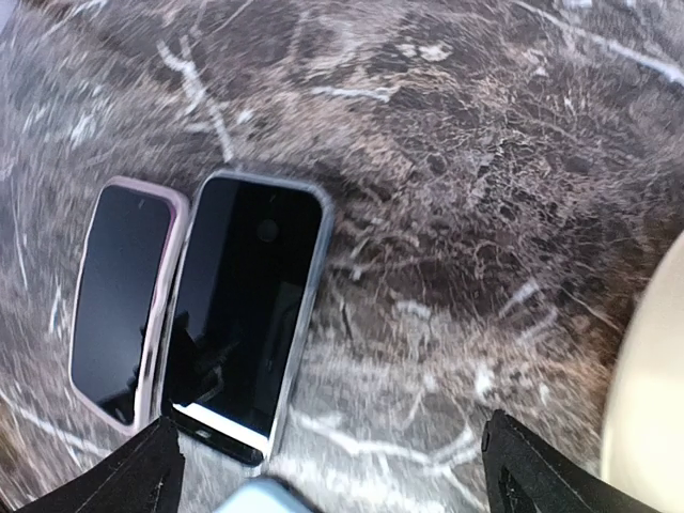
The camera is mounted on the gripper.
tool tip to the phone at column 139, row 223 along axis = 11.7 cm
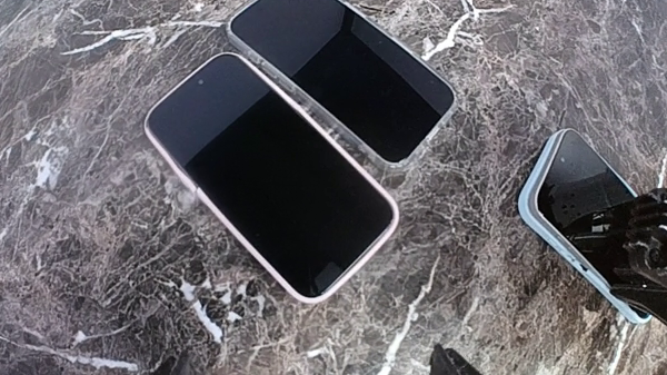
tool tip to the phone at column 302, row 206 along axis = 11.6 cm
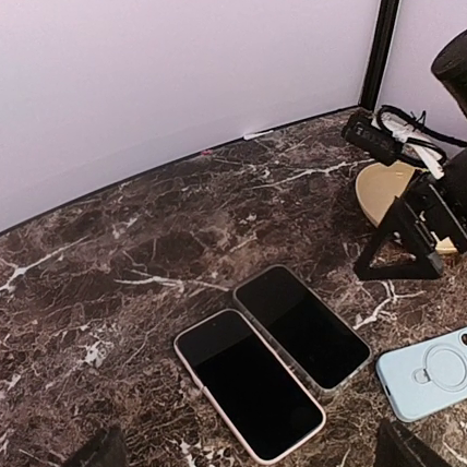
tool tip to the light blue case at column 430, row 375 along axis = 18.6 cm
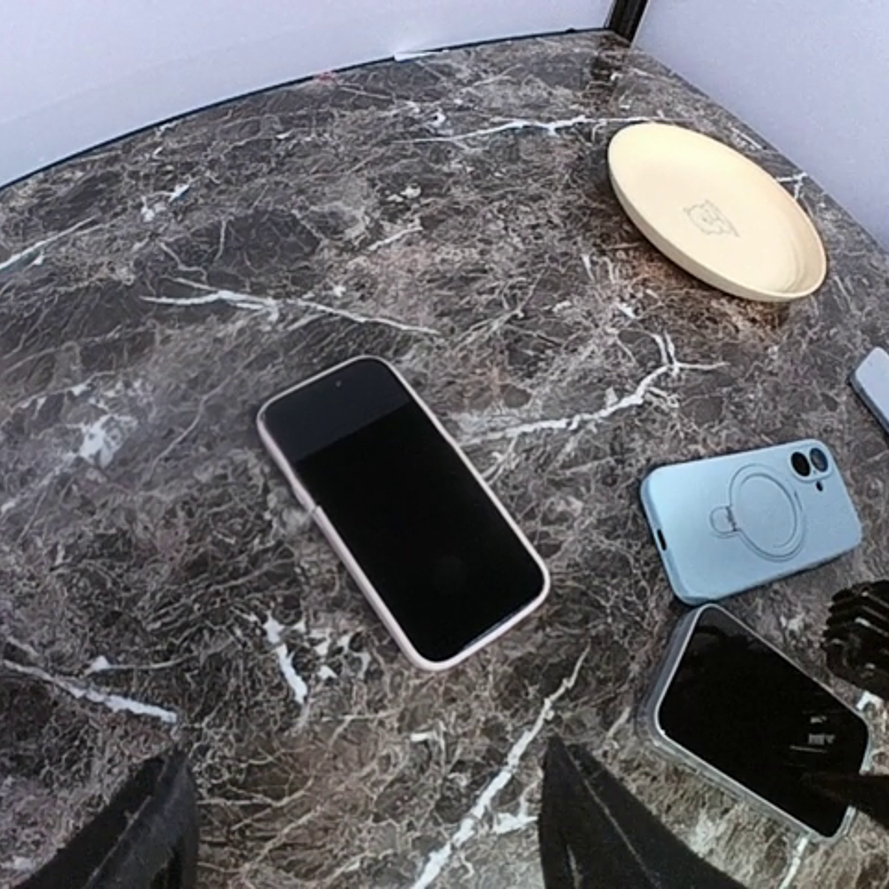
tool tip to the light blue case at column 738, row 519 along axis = 19.3 cm
